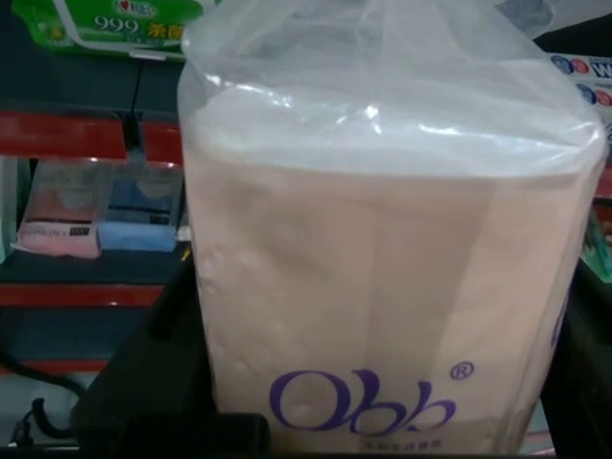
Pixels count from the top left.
Prompt: Say the depth of the spot at (88, 353). Report lengths in millimetres. Answer in JSON.
Response: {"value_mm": 1041}

Prompt: Tell me the distance from the viewpoint to the spot at (171, 220). Report lengths in millimetres. Answer in JSON.
Response: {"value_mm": 748}

Prompt: Which would the camera see as farther away: the spot at (576, 57) or the spot at (86, 341)? Answer in JSON.
Response: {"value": "spot at (86, 341)"}

Prompt: Give me the depth of the spot at (27, 315). Report lengths in millimetres. Answer in JSON.
Response: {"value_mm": 1046}

Prompt: Where along the depth axis is the spot at (20, 179), counting from the camera (millimetres)? Answer in JSON.
Response: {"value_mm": 726}

